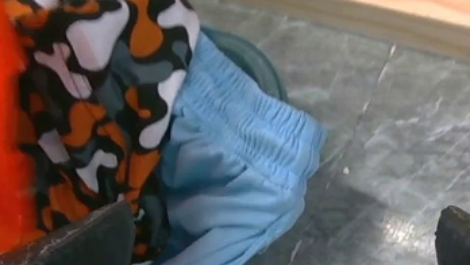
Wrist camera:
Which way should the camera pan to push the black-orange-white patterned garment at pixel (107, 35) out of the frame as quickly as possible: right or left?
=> right
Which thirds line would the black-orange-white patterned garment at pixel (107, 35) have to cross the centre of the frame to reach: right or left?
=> right
